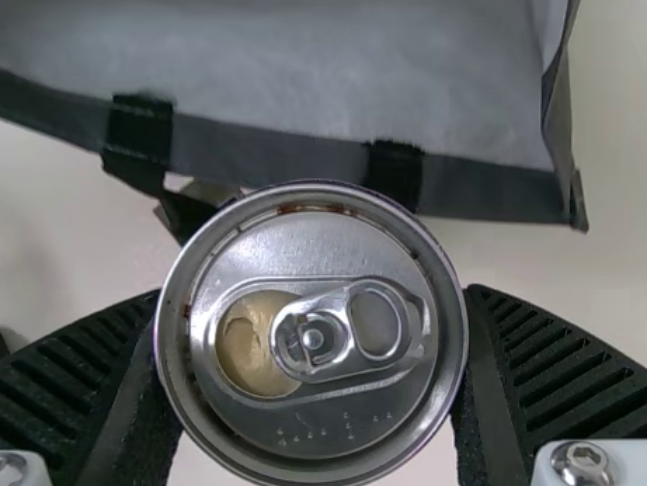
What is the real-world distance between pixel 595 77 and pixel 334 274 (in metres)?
0.402

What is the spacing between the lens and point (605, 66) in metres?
0.418

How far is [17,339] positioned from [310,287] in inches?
14.73

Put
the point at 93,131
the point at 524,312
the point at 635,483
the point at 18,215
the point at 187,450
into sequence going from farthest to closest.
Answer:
the point at 18,215 > the point at 187,450 > the point at 93,131 > the point at 524,312 > the point at 635,483

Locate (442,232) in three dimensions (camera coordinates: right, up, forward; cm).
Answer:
(8.6, 0.7, 39.5)

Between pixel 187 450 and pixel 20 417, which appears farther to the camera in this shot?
pixel 187 450

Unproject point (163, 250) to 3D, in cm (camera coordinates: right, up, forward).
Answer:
(-11.5, -0.6, 40.7)

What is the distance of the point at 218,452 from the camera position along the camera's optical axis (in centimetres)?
9.6

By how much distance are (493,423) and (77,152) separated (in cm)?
42.5

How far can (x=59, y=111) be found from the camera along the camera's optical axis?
23.0cm

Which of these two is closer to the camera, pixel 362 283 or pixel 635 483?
pixel 635 483

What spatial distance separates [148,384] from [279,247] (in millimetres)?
32

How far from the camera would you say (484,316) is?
101 mm

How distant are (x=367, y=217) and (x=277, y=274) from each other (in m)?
0.019

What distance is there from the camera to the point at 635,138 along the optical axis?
40.1 centimetres

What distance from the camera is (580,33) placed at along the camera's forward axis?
42.8cm

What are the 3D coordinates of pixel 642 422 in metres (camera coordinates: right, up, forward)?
(0.043, -0.024, 0.071)

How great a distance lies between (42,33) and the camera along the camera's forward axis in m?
0.247

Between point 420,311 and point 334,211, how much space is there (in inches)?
0.94

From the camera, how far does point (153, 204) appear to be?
0.418 m

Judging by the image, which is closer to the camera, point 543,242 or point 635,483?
point 635,483

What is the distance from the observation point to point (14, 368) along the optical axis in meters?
0.089

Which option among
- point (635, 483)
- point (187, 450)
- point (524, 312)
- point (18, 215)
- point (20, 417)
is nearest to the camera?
point (635, 483)
